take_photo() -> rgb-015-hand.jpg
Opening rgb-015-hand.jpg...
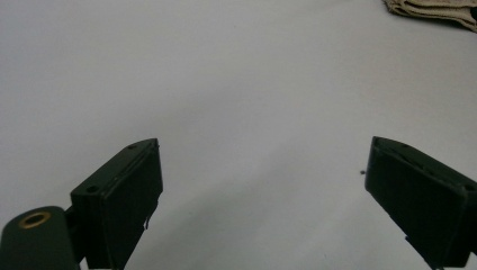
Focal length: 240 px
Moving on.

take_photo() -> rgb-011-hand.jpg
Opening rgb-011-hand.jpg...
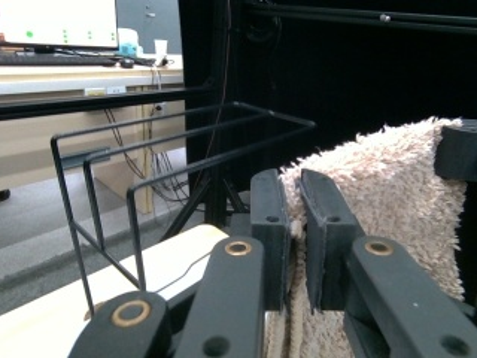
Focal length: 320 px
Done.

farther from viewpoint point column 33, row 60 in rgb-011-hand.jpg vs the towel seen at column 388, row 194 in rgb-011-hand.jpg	point column 33, row 60 in rgb-011-hand.jpg
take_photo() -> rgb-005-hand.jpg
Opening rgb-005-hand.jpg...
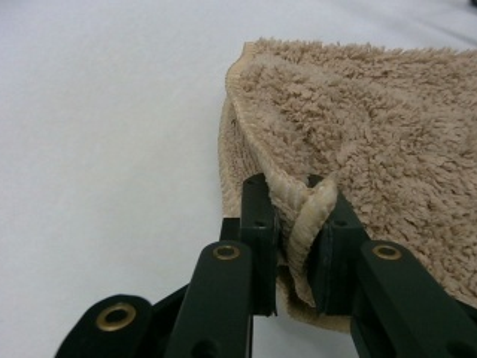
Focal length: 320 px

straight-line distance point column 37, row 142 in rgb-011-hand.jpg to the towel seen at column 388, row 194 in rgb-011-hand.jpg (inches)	54.8
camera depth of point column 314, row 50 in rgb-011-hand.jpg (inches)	47.7
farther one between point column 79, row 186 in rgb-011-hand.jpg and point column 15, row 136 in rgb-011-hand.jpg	point column 79, row 186 in rgb-011-hand.jpg
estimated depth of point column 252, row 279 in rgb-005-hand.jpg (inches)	2.6
